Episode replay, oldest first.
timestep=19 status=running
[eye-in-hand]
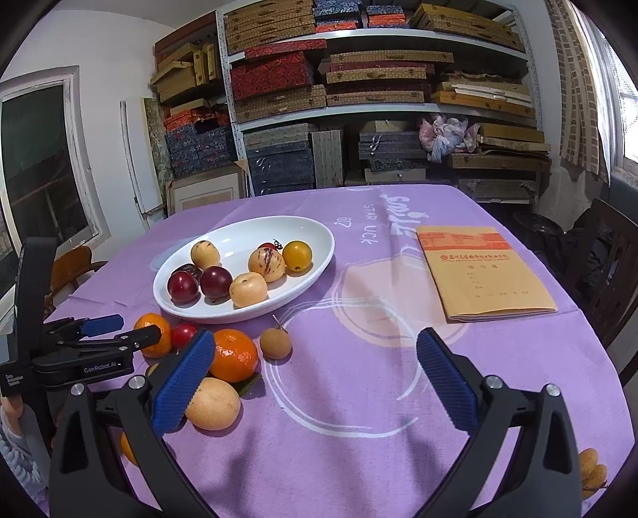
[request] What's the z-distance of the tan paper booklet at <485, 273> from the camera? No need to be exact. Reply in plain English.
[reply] It's about 25 centimetres away.
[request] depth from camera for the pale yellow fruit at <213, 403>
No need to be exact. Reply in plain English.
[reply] Its depth is about 14 centimetres.
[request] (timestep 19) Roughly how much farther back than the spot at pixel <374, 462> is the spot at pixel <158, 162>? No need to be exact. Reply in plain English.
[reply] Something like 125 centimetres.
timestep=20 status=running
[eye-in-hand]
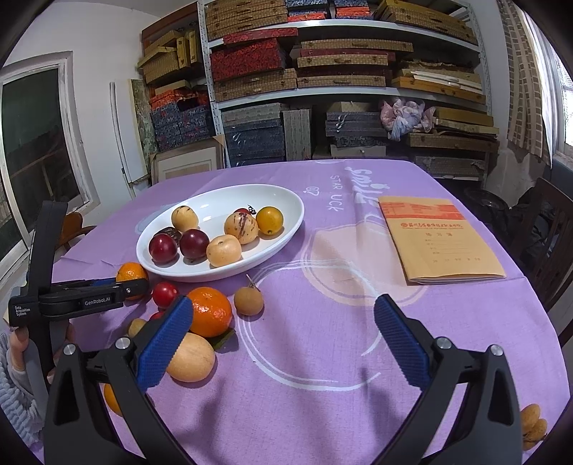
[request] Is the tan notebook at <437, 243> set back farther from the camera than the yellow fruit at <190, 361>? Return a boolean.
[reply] true
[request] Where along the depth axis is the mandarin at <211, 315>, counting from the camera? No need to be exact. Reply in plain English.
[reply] It's about 17 centimetres away.
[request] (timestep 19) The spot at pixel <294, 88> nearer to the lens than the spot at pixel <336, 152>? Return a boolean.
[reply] true
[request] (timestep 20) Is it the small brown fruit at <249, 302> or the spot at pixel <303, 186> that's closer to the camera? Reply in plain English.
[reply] The small brown fruit at <249, 302> is closest.
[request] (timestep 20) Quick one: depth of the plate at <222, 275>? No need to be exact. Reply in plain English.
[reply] It's about 22 centimetres away.
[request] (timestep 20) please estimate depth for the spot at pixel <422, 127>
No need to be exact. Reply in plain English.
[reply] About 97 centimetres from the camera.
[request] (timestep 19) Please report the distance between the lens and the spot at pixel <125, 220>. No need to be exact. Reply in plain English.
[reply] It's roughly 118 centimetres from the lens.
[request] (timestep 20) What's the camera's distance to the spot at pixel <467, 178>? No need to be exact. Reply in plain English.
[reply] Roughly 102 centimetres from the viewpoint.
